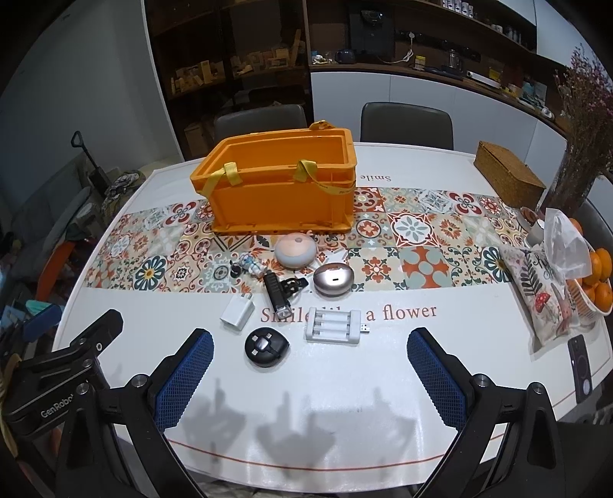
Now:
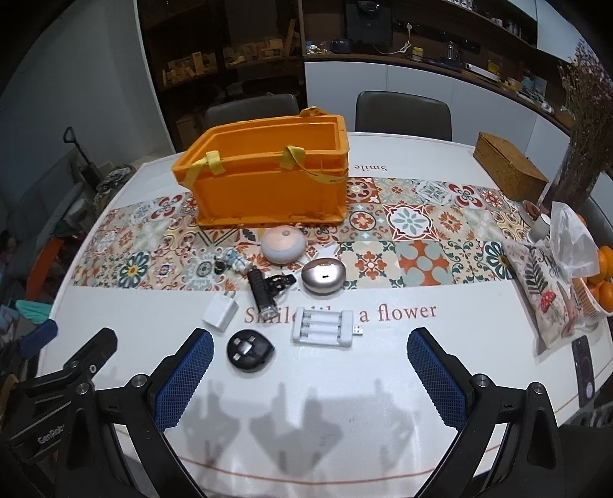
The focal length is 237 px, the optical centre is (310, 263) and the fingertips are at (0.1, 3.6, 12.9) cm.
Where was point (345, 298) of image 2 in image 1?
[353, 299]
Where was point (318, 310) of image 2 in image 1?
[329, 310]
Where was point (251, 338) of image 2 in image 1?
[268, 335]
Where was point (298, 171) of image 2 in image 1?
[310, 183]
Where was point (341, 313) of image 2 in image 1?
[350, 313]
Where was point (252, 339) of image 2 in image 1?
[269, 336]
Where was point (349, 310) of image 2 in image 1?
[357, 310]
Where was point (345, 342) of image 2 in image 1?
[354, 339]
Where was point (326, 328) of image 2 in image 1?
[336, 326]
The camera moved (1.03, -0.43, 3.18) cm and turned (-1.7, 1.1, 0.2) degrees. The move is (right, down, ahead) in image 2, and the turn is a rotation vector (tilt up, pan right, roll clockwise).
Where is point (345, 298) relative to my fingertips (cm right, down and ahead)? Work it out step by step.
Same point in image 1: (353, 299)
Lens distortion: small
Corrected for the turn = (353, 299) rotated by (1.7, -1.1, -0.2) degrees = (348, 292)
Shift in y = 292 - 298 = -6 px, too small to triangulate
Depth by eye ~ 33.3 cm
Right of the camera = (x - centre x) * depth / focal length = (345 - 310) * 33.3 / 237 = 4.9 cm
Down from the camera = (y - centre y) * depth / focal length = (298 - 263) * 33.3 / 237 = 4.9 cm
Offset = (right, down, depth) - fingertips = (4.9, 4.9, 33.3) - (0.1, 3.6, 12.9) = (4.8, 1.3, 20.4) cm
Would closing now pinch that exact spot? no
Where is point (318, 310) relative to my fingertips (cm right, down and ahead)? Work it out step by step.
Same point in image 1: (329, 310)
Lens distortion: small
Corrected for the turn = (329, 310) rotated by (1.7, -1.1, -0.2) degrees = (324, 303)
Shift in y = 303 - 310 = -7 px, too small to triangulate
Depth by eye ~ 31.7 cm
Right of the camera = (x - centre x) * depth / focal length = (318 - 310) * 31.7 / 237 = 1.1 cm
Down from the camera = (y - centre y) * depth / focal length = (310 - 263) * 31.7 / 237 = 6.3 cm
Offset = (right, down, depth) - fingertips = (1.1, 6.3, 31.7) - (0.1, 3.6, 12.9) = (1.0, 2.7, 18.8) cm
Would closing now pinch that exact spot? no
